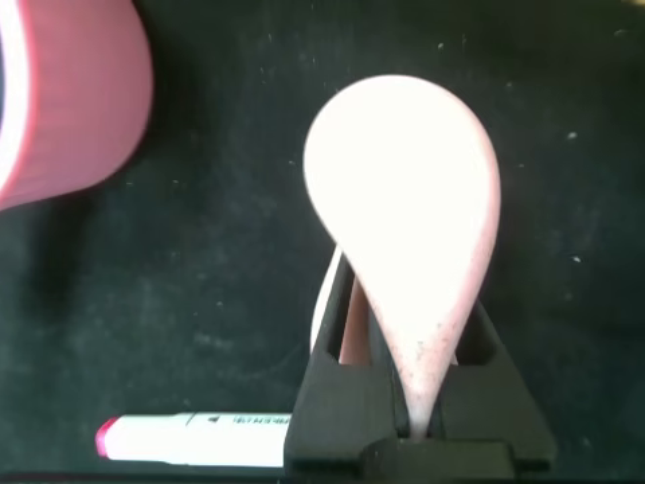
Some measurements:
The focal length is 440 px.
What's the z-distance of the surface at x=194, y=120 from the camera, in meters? 0.142
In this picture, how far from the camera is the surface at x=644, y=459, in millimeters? 141
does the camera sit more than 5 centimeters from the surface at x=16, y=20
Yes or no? Yes.
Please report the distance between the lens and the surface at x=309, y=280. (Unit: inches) 5.8
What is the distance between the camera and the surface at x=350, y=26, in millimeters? 125
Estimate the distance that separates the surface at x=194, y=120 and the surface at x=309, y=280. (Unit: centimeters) 6.3
